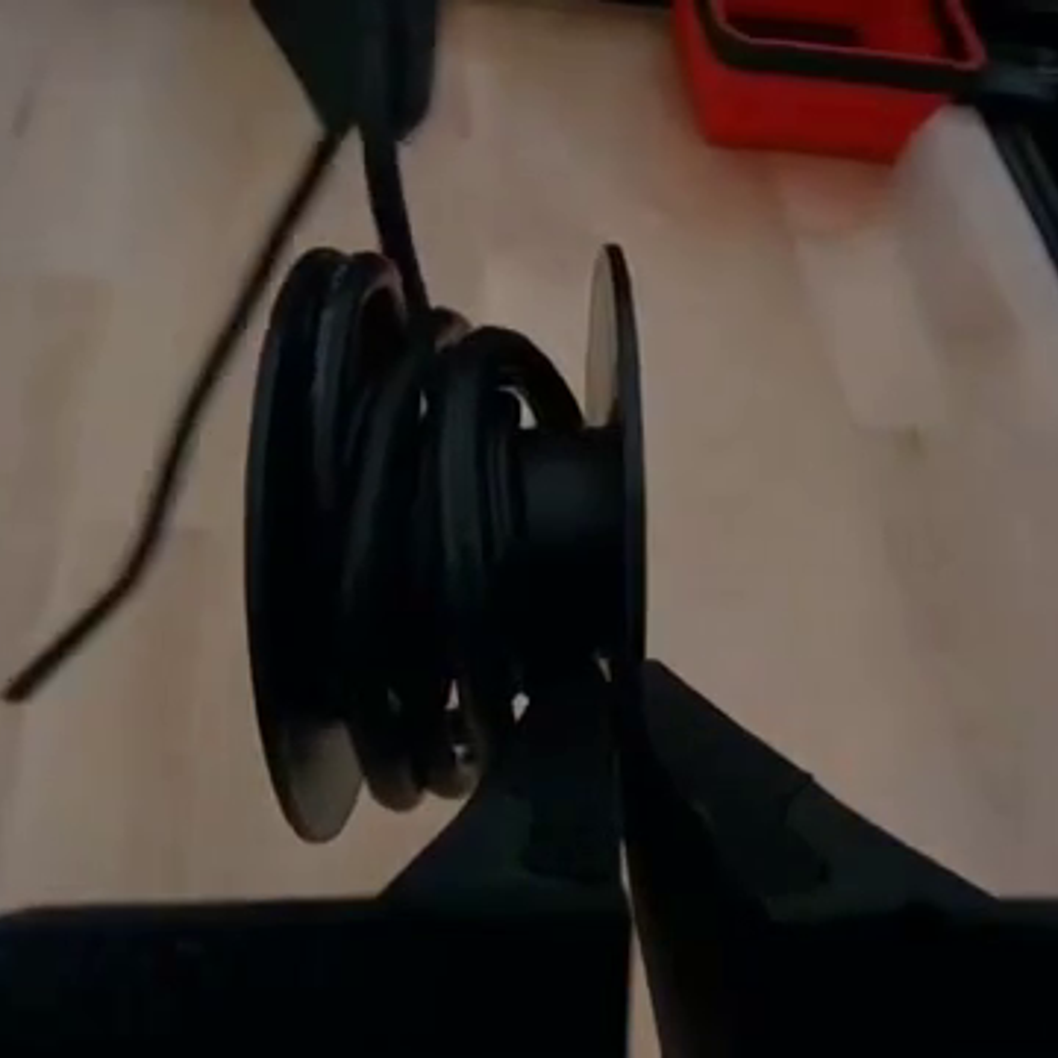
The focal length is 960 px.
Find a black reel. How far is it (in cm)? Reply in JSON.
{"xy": [448, 489], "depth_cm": 10.7}
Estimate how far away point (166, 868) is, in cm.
23.1
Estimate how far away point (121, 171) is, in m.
0.350
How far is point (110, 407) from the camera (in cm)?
29.7
